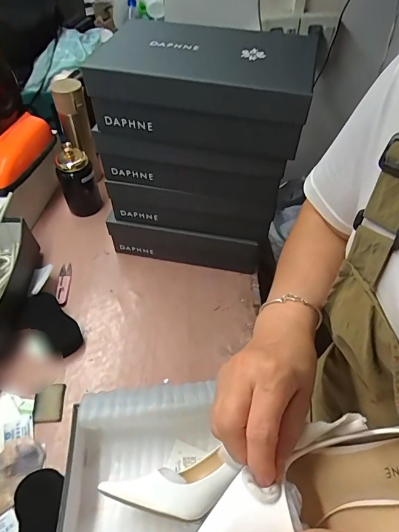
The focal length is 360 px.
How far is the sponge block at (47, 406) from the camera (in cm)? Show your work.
Endpoints: (52, 384), (52, 423)
Real span ~ 6.2 cm
Span in pixels = 423 - 384 = 39 px
Distance from the camera = focal length * real span / span in pixels = 360 * 6.2 / 39 = 57.2 cm
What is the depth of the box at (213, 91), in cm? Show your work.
Endpoints: (82, 68), (312, 98)
Real span ~ 34.1 cm
Span in pixels = sqrt((312 - 82)**2 + (98 - 68)**2) = 232 px
Distance from the camera = focal length * real span / span in pixels = 360 * 34.1 / 232 = 52.9 cm
